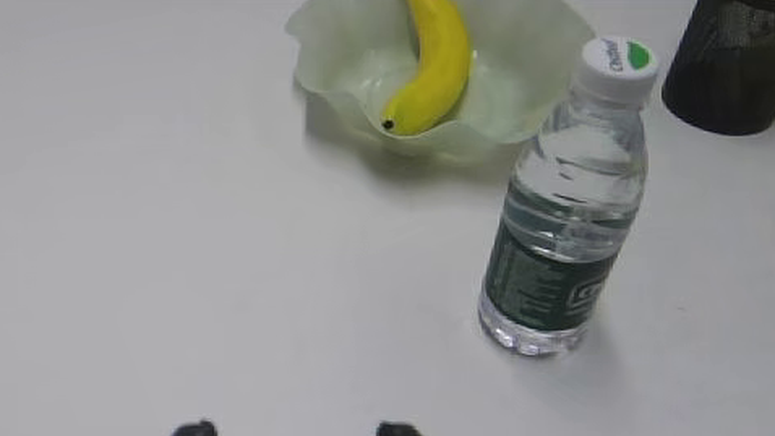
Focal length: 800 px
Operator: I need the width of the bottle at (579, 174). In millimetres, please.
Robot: approximately 55 millimetres
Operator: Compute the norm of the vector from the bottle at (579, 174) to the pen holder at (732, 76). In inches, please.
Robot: approximately 10.6 inches
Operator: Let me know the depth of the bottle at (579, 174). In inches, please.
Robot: approximately 13.7 inches
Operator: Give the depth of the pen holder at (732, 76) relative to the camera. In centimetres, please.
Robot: approximately 53.8 centimetres
